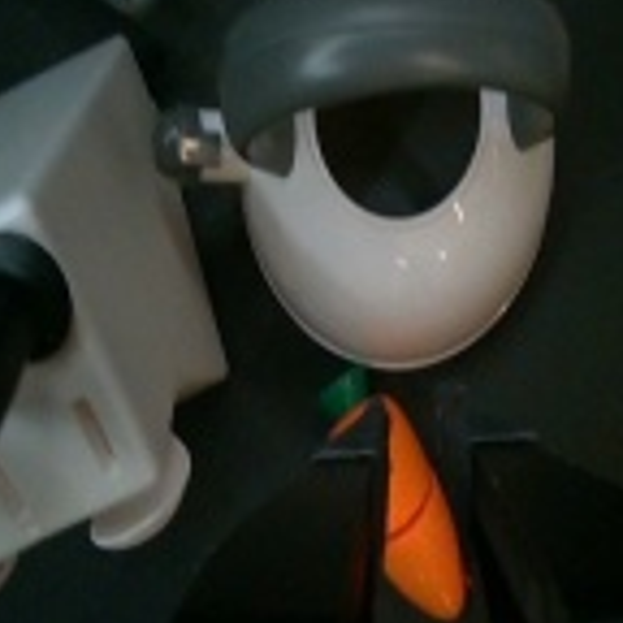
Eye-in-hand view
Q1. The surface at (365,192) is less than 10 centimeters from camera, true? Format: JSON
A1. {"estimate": false}

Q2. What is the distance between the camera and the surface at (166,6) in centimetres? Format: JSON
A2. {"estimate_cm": 30.4}

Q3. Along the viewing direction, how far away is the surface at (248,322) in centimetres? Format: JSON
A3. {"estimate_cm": 28.9}

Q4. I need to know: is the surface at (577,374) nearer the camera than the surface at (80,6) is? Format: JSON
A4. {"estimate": true}

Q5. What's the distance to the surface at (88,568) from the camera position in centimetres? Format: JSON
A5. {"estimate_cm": 29.6}

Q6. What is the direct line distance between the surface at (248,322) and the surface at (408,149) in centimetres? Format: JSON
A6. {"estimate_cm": 8.6}

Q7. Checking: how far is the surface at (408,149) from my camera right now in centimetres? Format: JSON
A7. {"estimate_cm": 28.1}

